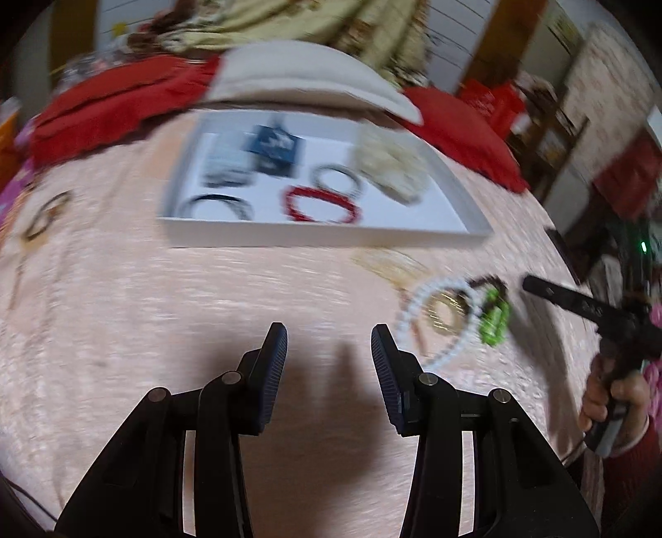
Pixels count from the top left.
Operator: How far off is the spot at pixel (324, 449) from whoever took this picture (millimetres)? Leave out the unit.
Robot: 126
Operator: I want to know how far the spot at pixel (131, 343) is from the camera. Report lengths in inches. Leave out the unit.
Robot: 5.0
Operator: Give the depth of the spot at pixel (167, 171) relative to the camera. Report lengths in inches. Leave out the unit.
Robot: 8.7
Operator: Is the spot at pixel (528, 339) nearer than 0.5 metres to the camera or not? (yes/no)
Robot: Yes.
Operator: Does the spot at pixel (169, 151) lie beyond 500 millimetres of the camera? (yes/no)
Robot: No.
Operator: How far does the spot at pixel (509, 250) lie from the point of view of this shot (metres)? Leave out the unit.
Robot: 0.304
